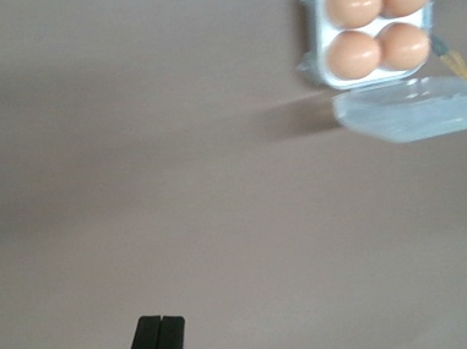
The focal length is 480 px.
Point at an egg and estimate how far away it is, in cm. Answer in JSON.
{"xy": [352, 3], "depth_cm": 36.9}
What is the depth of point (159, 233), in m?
0.460
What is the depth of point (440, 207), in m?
0.525
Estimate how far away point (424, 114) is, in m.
0.334
